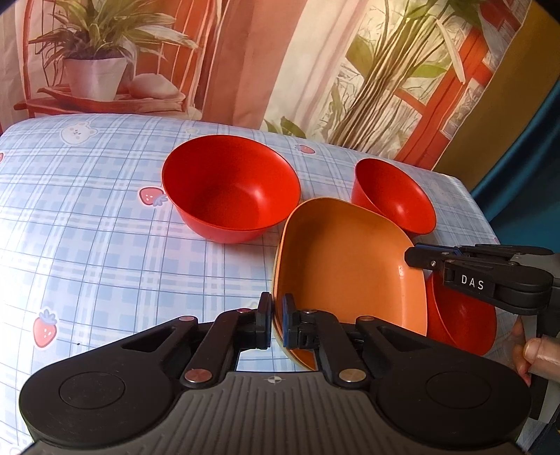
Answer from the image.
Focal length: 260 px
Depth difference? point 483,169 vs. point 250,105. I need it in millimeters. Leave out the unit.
115

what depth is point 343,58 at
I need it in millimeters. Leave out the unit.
329

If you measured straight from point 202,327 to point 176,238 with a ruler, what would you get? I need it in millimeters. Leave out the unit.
130

